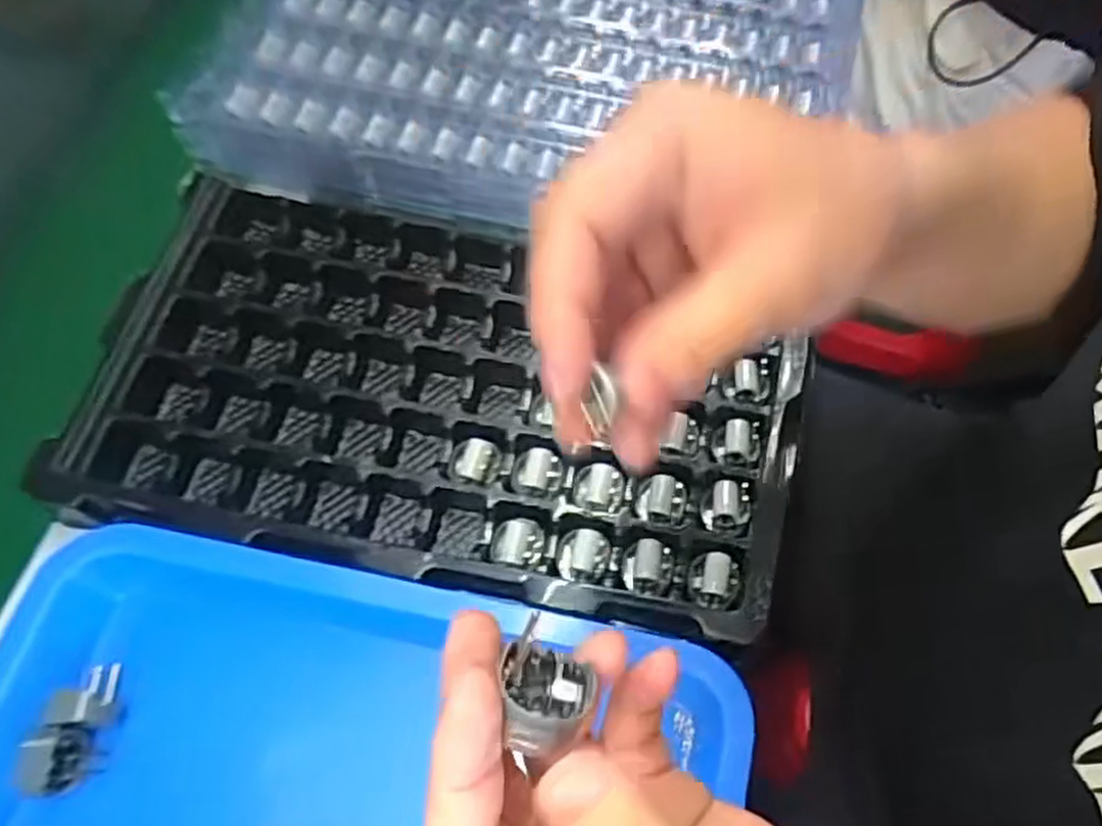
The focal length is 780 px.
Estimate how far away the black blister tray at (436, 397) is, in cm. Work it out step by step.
Edge pixels: (106, 342), (791, 477)
True size ≈ 37.2 cm
Apparent size = √((791 - 106)² + (477 - 342)²) = 698 px
Depth = focal length · true size / apparent size = 780 · 37.2 / 698 = 41.6 cm
